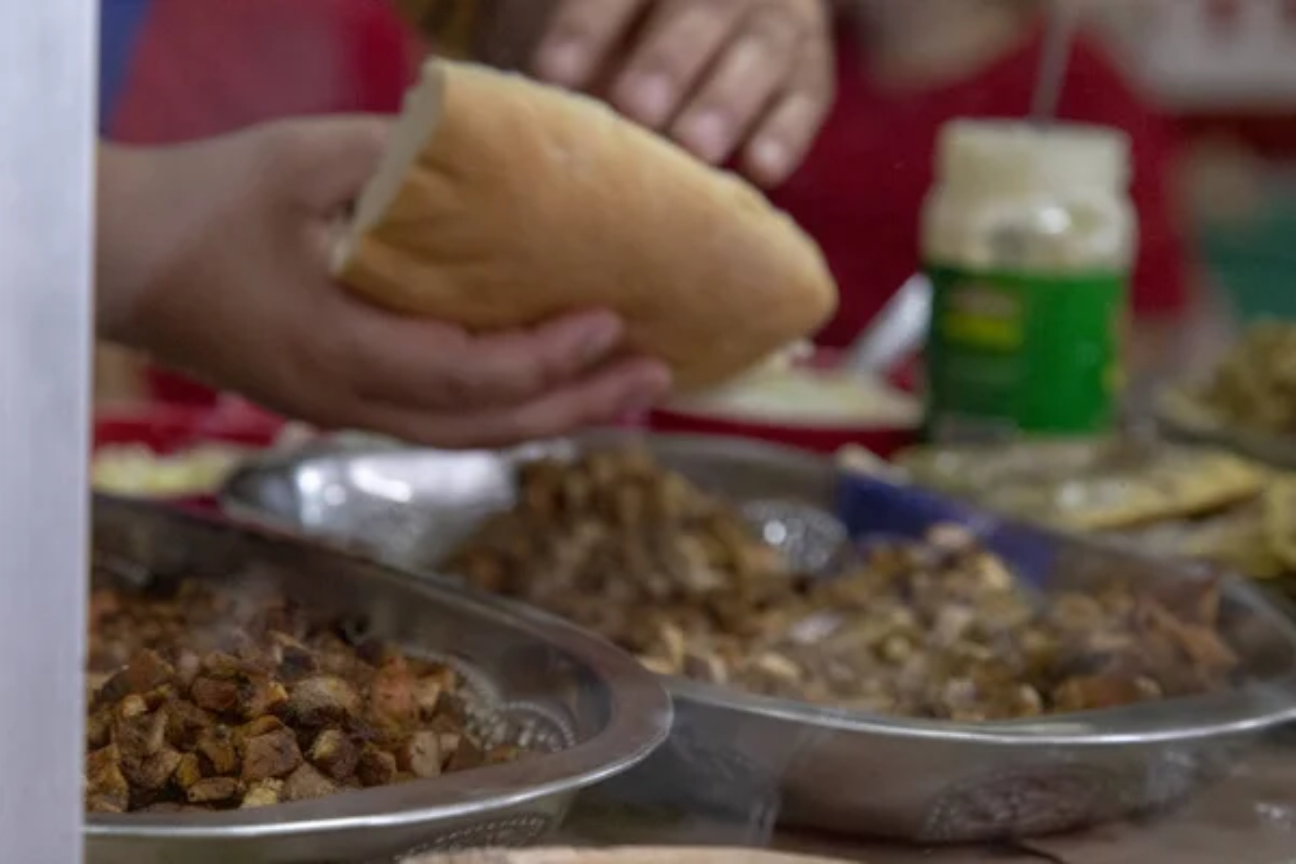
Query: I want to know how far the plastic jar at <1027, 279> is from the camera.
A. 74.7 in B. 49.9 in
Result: B. 49.9 in
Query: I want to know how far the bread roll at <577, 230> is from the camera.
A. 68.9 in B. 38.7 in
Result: B. 38.7 in
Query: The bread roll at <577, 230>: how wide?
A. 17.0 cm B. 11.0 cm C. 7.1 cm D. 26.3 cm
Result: C. 7.1 cm
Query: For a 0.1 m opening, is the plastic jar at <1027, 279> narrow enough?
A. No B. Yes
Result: B. Yes
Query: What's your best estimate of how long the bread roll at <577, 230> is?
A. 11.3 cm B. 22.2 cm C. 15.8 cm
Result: C. 15.8 cm
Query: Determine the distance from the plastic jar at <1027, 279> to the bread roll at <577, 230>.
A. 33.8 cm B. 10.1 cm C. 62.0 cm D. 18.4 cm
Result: A. 33.8 cm
